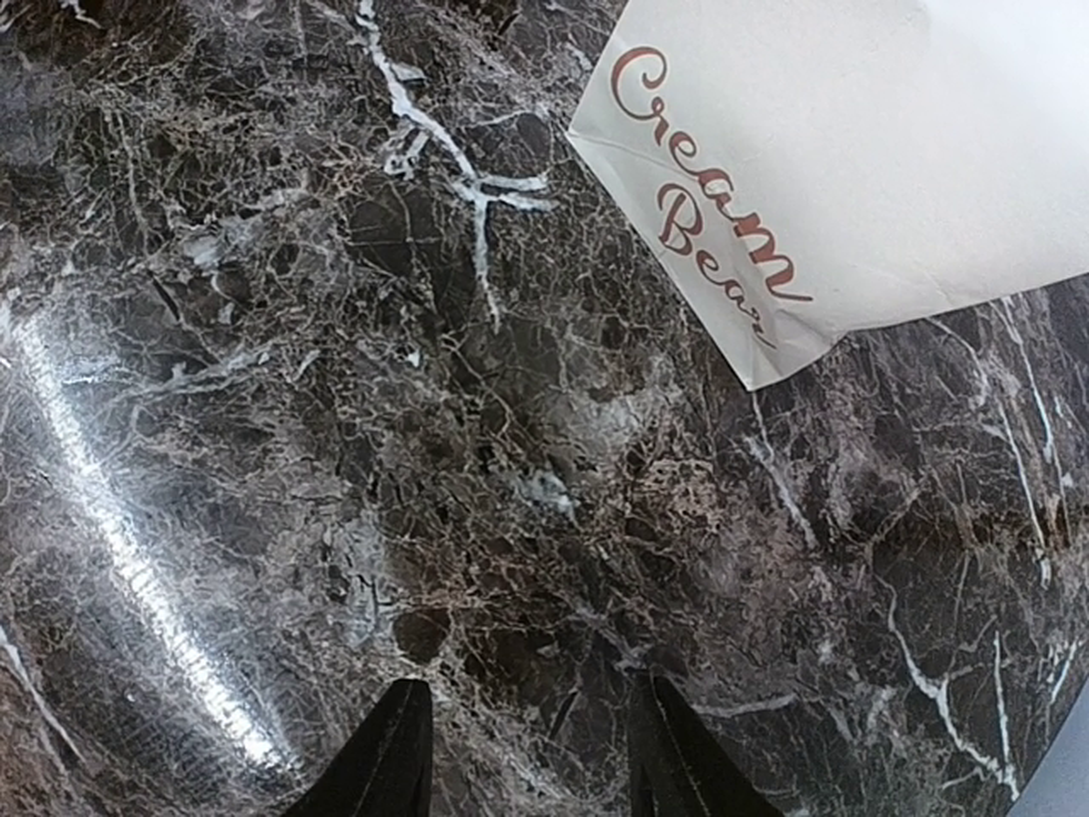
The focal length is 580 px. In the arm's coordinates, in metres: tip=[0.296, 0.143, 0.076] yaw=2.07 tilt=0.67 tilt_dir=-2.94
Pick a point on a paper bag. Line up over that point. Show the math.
Paper bag: at (834, 169)
Going straight down, the gripper lands at: (478, 636)
Gap right in the image ~ 0.060 m
Gap up in the image ~ 0.101 m
Image right, in the arm's axes = (cos(yaw), sin(yaw)) = (cos(2.07), sin(2.07)) = (-0.479, 0.878)
Image up, in the arm's axes = (-sin(yaw), cos(yaw)) = (-0.878, -0.479)
Move = gap right * image right + gap up * image up = 0.060 * (-0.479, 0.878) + 0.101 * (-0.878, -0.479) = (-0.117, 0.004) m
Target = tip + move = (0.296, 0.143) + (-0.117, 0.004) = (0.179, 0.147) m
Distance to move = sqrt((-0.117)**2 + 0.004**2) = 0.117 m
Lined up before the move (within 0.02 m)? 0.117 >= 0.02, so no
